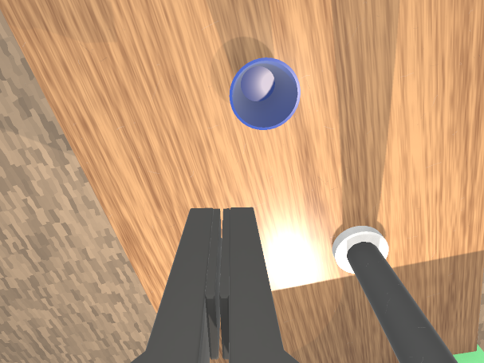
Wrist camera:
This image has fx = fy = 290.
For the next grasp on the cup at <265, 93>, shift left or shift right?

The answer is right.

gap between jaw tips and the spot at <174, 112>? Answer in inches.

About 14 inches.

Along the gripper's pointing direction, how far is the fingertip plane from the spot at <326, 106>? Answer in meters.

Around 0.34 meters to go.

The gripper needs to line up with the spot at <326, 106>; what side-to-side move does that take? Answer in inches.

About 6 inches to the right.

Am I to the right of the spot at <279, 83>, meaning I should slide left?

no

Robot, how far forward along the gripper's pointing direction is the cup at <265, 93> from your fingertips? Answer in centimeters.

I'd say 34 centimeters.

